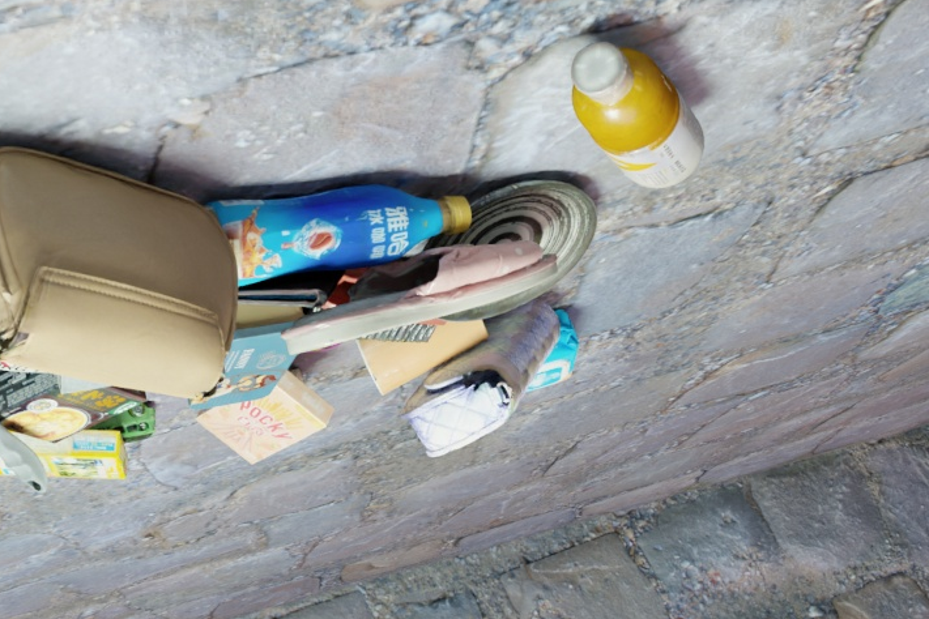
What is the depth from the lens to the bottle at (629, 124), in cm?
87.1
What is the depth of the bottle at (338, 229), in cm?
91.9
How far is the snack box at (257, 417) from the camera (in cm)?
125.8
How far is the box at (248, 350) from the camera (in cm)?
109.8
